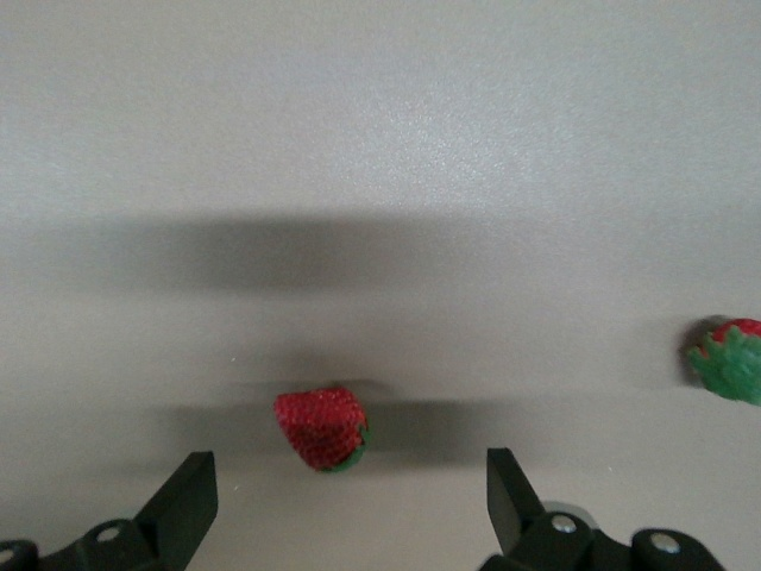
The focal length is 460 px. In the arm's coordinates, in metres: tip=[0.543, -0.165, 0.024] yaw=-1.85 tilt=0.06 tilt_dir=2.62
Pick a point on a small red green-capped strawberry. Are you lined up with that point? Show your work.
Small red green-capped strawberry: at (324, 422)
Going straight down, the gripper lands at: (356, 432)
Gap right in the image ≈ -0.012 m
Gap up in the image ≈ 0.005 m
Image right, in the arm's axes = (cos(yaw), sin(yaw)) = (cos(-1.85), sin(-1.85)) = (-0.276, -0.961)
Image up, in the arm's axes = (-sin(yaw), cos(yaw)) = (0.961, -0.276)
Move = gap right × image right + gap up × image up = -0.012 × (-0.276, -0.961) + 0.005 × (0.961, -0.276) = (0.008, 0.010) m
New position = tip + move = (0.543, -0.165) + (0.008, 0.010) = (0.551, -0.155) m
Distance to move = √(0.008² + 0.010²) = 0.013 m
Lined up (within 0.02 m)? 0.013 < 0.02, so yes
